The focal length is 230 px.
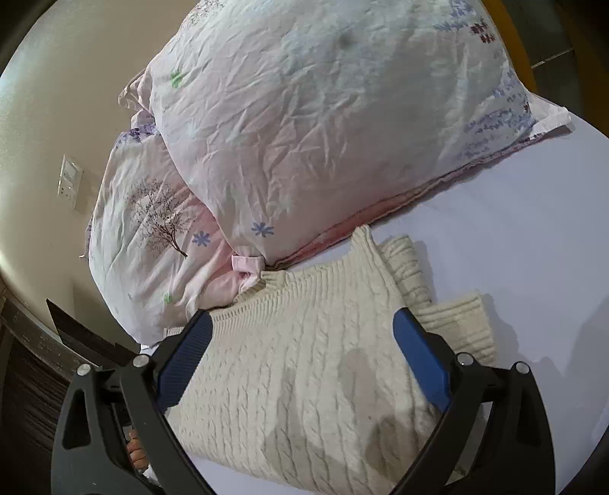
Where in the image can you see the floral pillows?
(305,125)

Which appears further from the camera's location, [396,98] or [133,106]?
[133,106]

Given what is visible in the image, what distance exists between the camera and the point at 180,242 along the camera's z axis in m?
0.327

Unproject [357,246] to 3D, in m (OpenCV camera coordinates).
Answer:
(0.055, -0.005, 0.226)

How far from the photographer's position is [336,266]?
23.6 centimetres

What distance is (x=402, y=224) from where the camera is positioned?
0.744ft

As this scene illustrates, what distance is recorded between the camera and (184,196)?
313 millimetres

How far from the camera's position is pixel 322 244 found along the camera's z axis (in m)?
0.276

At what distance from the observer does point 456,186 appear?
19.9 cm

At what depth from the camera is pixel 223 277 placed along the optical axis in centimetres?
34.6

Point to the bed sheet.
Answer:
[514,236]

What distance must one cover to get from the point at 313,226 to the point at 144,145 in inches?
11.80

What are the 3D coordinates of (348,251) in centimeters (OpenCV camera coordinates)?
(5.1, 0.0, 25.0)

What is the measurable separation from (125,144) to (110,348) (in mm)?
1133

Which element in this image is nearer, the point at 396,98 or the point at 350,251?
the point at 396,98

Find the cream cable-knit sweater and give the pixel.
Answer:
(305,365)

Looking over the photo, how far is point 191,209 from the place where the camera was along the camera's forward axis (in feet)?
1.047

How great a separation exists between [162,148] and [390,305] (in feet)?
1.194

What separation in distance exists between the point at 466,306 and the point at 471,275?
0.048 meters

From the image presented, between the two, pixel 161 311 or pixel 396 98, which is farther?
pixel 161 311
